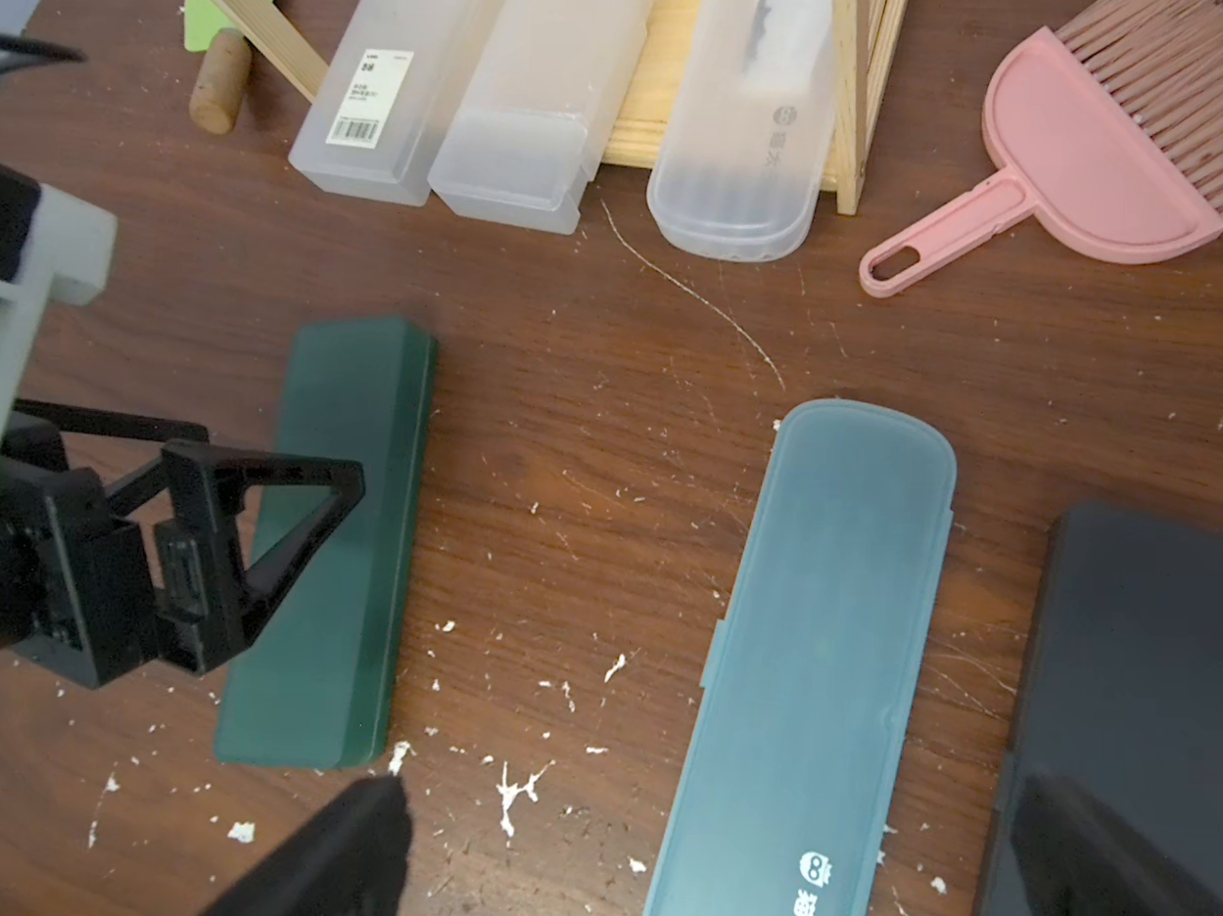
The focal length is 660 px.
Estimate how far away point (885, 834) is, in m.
0.25
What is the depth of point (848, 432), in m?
0.28
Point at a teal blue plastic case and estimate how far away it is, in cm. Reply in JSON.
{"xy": [815, 658], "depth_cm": 25.7}
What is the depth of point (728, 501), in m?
0.30
